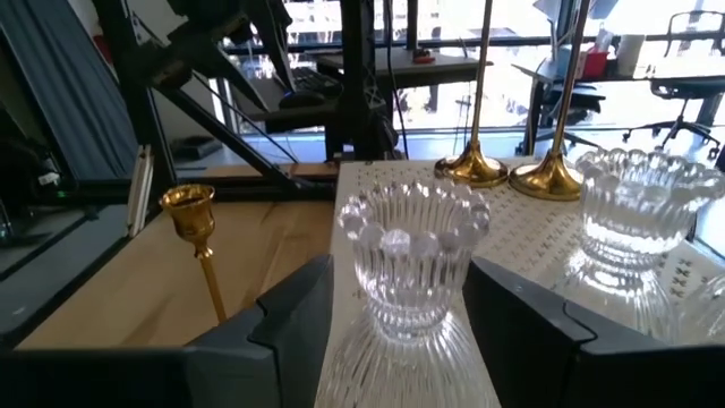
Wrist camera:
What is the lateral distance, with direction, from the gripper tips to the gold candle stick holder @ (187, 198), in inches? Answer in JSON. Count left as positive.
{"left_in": 5.0}
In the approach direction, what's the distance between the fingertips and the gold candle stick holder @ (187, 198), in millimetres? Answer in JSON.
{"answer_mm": 122}
